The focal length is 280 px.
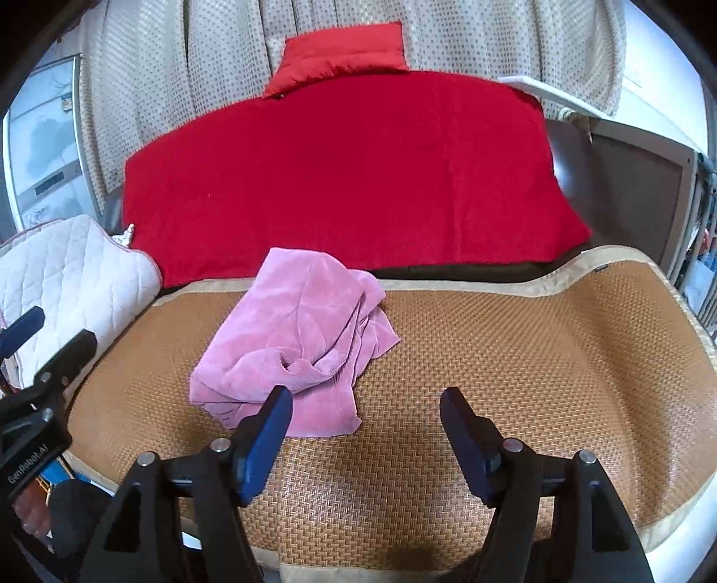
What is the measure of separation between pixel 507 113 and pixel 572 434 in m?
0.654

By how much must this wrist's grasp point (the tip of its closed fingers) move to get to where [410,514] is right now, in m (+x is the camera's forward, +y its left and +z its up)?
(0.076, -0.044, -0.154)

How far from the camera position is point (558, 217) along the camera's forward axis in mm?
476

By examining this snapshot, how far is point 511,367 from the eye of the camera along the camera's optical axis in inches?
12.87

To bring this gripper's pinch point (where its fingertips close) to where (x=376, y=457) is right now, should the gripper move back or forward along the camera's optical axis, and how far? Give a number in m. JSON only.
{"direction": "forward", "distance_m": 0.125}

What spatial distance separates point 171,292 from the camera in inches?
22.47

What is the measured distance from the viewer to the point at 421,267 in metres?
0.518

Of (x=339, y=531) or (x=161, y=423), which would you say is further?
(x=161, y=423)

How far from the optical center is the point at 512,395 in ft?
0.963

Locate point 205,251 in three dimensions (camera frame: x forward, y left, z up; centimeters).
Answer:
(56.2, 37.2, 14.2)

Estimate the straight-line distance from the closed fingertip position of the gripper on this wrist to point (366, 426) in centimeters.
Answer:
17.6

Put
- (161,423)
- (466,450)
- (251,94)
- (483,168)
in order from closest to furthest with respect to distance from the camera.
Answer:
(466,450), (161,423), (483,168), (251,94)

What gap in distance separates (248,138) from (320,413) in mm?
627

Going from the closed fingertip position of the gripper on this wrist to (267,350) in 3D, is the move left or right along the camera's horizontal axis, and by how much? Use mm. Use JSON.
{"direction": "left", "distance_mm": 100}

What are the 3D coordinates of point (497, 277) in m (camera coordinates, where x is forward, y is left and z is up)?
(0.493, -0.265, 0.067)

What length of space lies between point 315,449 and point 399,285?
1.049 feet

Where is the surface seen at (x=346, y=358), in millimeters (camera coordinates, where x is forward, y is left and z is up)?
(306, 18, -52)

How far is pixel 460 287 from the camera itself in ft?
1.563

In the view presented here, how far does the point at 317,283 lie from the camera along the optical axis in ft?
1.114

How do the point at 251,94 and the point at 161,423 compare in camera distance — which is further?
the point at 251,94

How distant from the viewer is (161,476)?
5.9 cm

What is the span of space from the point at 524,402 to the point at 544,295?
0.259 m

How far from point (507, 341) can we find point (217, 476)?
1.290ft

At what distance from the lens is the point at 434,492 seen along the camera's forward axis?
21.9cm

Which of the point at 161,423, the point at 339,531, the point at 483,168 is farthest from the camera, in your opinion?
the point at 483,168

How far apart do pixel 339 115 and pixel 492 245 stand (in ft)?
1.413
